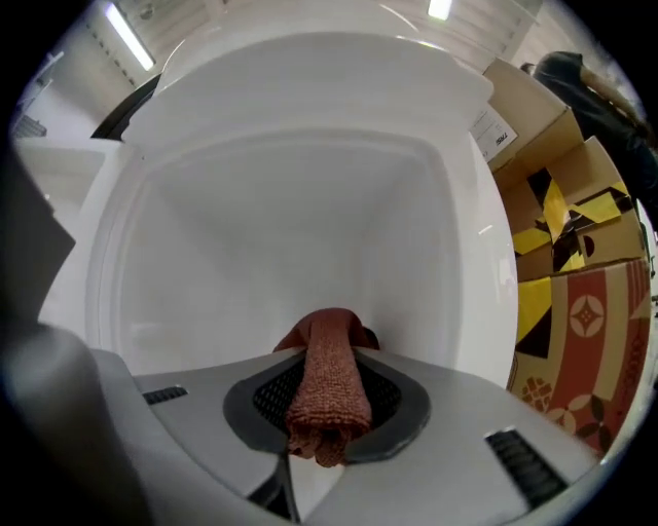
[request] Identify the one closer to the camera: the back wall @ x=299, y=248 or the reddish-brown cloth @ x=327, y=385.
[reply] the reddish-brown cloth
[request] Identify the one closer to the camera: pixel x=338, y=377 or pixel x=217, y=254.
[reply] pixel x=338, y=377
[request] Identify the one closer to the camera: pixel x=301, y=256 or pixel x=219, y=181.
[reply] pixel x=219, y=181
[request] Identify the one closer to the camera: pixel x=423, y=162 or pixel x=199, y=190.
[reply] pixel x=423, y=162
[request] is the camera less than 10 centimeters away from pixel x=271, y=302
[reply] no
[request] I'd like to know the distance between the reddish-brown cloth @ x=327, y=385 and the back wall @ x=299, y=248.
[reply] around 18.3 centimeters
